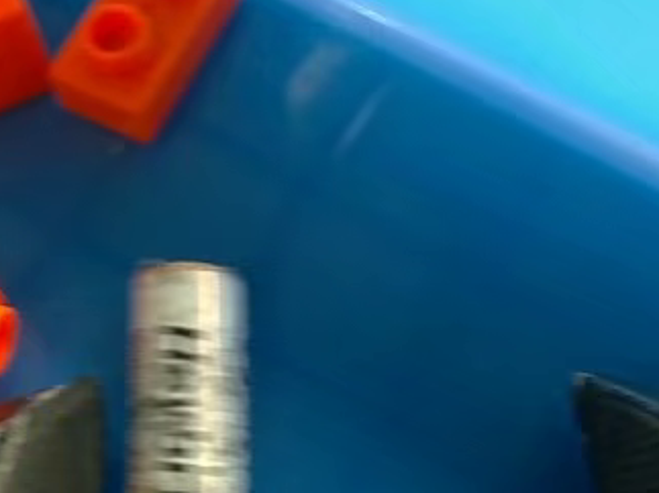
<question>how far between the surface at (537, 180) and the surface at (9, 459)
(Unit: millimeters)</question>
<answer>81</answer>
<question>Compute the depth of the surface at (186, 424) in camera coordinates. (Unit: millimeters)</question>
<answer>96</answer>
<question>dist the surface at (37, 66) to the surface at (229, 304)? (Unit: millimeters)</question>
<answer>45</answer>
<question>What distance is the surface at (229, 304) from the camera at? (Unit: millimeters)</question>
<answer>103</answer>
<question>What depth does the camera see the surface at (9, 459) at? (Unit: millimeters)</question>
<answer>69</answer>
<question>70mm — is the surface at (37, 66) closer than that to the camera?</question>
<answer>no</answer>
